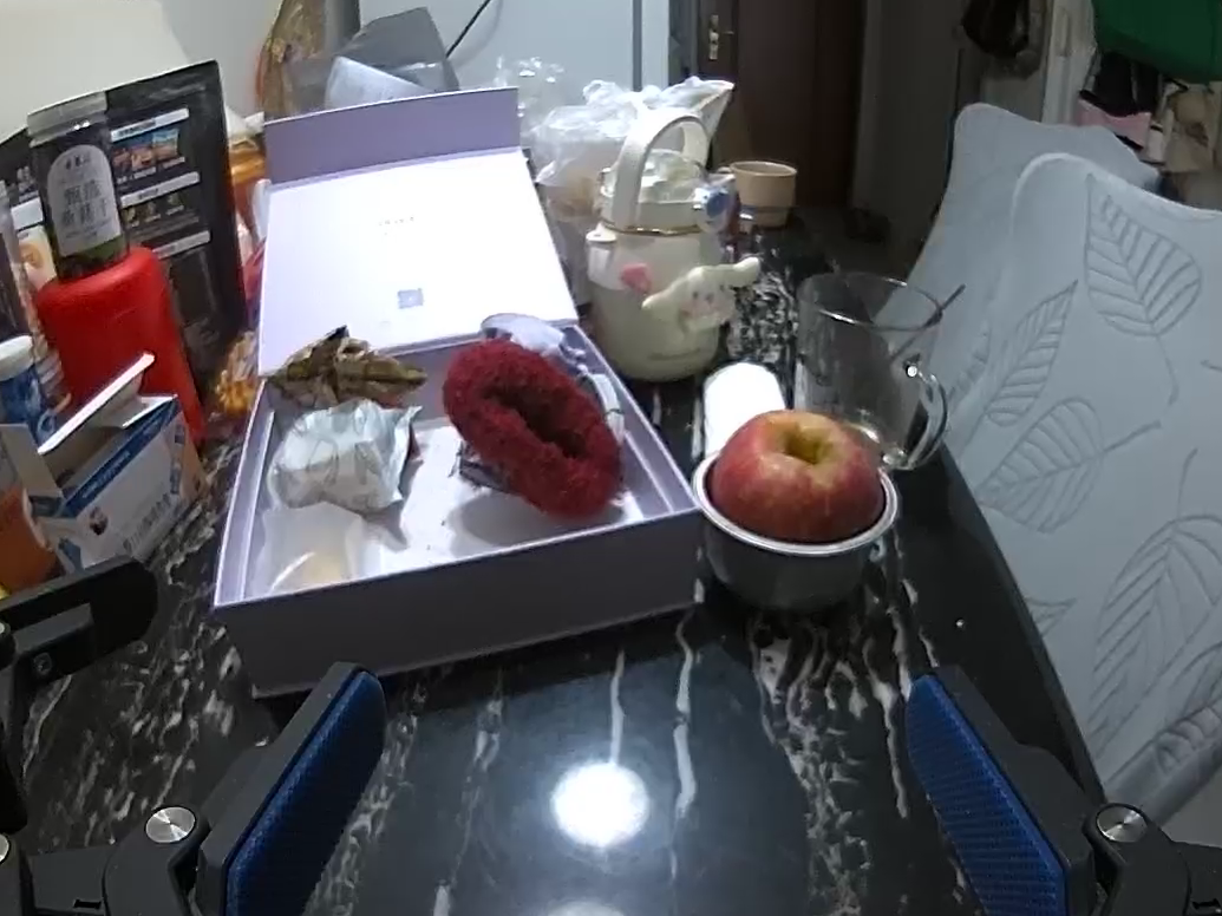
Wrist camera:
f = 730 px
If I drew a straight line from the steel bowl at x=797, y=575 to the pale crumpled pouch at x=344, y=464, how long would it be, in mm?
Roughly 242 mm.
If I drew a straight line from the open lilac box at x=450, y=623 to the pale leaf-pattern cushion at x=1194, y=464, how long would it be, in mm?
Roughly 425 mm.
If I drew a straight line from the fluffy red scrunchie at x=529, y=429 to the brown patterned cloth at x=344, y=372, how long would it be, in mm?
Roughly 124 mm.
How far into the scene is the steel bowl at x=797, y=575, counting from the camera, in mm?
Roughly 315 mm.
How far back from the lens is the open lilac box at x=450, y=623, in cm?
Roughly 30.7 cm.
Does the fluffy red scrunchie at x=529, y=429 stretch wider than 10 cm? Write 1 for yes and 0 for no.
0
